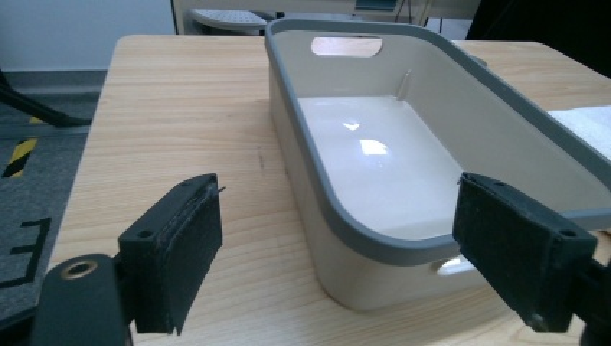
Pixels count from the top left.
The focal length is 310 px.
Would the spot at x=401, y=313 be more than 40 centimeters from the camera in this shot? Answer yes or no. no
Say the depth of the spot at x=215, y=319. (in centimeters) 18.6 centimeters
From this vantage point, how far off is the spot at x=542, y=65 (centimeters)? 56.3 centimeters
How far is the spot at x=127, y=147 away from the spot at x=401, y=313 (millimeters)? 261 millimeters
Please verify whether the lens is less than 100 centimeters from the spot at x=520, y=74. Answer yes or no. yes
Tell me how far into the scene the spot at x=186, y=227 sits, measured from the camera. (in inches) 2.9 inches
